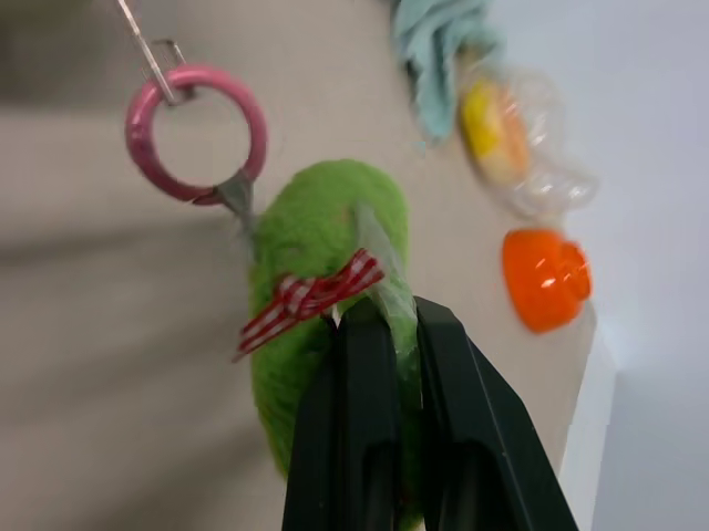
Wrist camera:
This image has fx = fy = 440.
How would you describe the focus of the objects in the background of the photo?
Soft and blurry.

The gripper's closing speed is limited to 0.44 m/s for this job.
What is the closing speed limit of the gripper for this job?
0.44 m/s.

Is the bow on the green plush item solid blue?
No, it is not.

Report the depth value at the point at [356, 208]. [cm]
9.7

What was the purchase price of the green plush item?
The price cannot be determined from the photo.

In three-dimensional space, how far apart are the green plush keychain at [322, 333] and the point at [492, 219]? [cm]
36.6

